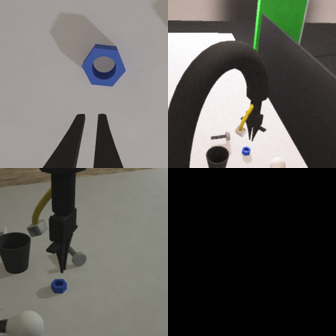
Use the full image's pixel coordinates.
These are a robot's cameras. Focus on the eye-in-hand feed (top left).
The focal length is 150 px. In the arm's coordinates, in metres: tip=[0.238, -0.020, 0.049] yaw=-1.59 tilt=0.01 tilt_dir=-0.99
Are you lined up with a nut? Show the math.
Nut: pixel (103, 76)
Going straight down, the gripper lands at: (96, 84)
Gap right in the image ≈ 0.007 m
Gap up in the image ≈ 0.004 m
Image right, in the arm's axes = (cos(yaw), sin(yaw)) = (cos(-1.59), sin(-1.59)) = (-0.019, -1.000)
Image up, in the arm's axes = (-sin(yaw), cos(yaw)) = (1.000, -0.019)
Move = gap right · image right + gap up · image up = 0.007 · (-0.019, -1.000) + 0.004 · (1.000, -0.019) = (0.004, -0.007) m
Goal = tip + move = (0.238, -0.020) + (0.004, -0.007) = (0.242, -0.027) m
Distance to move = √(0.004² + (-0.007)²) = 0.008 m
Lined up (within 0.02 m)? 0.008 < 0.02, so yes
